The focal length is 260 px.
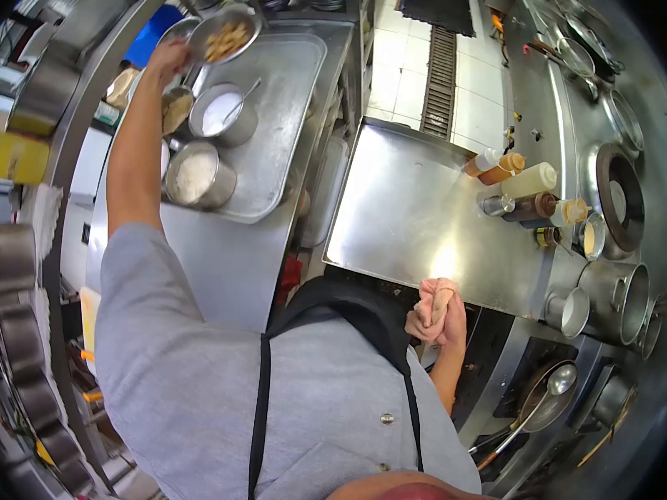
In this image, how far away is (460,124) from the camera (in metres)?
1.365

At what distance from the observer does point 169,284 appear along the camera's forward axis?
0.199 m

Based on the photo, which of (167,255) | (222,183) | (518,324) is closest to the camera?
(167,255)

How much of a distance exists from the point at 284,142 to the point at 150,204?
286 mm

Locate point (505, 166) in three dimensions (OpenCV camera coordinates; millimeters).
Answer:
(426, -207, 500)

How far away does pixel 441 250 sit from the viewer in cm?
66.2

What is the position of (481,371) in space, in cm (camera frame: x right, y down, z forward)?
(51.8, 41.2, 70.4)

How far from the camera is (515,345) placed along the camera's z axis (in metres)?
0.622

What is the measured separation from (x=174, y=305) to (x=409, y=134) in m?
0.685

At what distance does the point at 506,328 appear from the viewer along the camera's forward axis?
63.6 centimetres

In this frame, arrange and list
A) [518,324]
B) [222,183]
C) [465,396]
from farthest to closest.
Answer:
[465,396], [518,324], [222,183]

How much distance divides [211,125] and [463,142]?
1.468 meters

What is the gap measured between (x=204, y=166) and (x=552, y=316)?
99.7cm

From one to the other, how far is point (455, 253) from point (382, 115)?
108.4cm

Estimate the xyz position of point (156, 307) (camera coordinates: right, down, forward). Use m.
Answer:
(-0.142, 0.046, 0.166)

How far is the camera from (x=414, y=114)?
1.363 metres

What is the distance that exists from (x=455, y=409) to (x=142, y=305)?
1005 mm

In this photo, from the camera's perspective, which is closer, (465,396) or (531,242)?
(531,242)

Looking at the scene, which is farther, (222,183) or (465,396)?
(465,396)

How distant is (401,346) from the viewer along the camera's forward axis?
13.42 inches

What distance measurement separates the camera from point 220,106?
1.364 feet

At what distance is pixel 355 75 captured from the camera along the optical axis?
2.789 feet

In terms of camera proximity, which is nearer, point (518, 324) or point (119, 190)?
point (119, 190)
